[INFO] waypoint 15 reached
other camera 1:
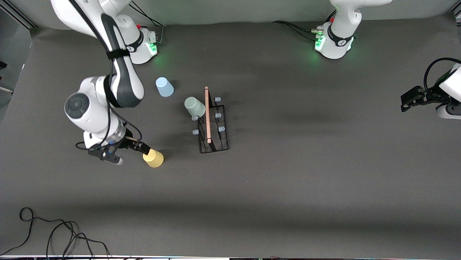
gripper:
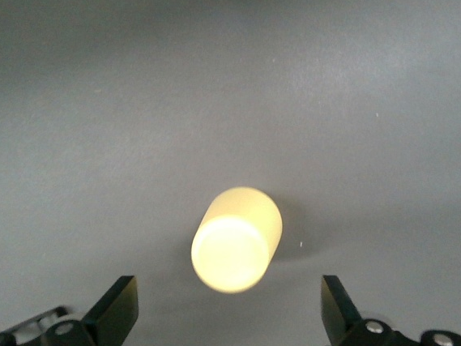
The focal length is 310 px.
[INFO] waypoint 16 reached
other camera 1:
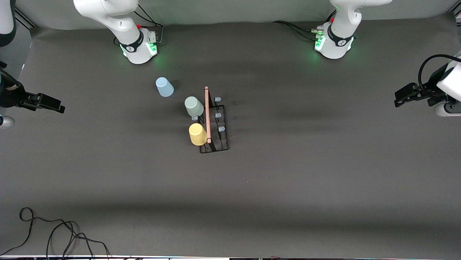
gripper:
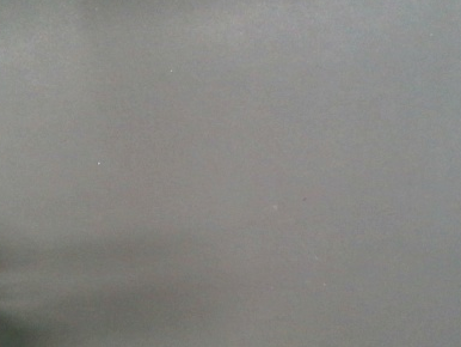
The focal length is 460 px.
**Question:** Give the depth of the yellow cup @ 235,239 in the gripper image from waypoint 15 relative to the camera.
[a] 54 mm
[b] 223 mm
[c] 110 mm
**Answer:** [b] 223 mm

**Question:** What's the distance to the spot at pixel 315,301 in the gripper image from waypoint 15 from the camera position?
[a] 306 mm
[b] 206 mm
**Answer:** [a] 306 mm

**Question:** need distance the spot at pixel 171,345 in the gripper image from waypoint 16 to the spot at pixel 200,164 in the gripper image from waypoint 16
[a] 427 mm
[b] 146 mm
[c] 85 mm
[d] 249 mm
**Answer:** [d] 249 mm

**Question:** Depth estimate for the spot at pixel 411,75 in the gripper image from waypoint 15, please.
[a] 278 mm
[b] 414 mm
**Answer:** [a] 278 mm

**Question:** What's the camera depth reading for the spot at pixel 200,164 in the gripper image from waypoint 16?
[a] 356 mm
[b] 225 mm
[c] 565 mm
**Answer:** [c] 565 mm

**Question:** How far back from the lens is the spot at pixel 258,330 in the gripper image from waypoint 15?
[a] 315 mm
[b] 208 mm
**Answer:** [a] 315 mm

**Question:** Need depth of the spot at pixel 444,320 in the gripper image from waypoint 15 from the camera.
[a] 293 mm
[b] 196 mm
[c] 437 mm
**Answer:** [a] 293 mm

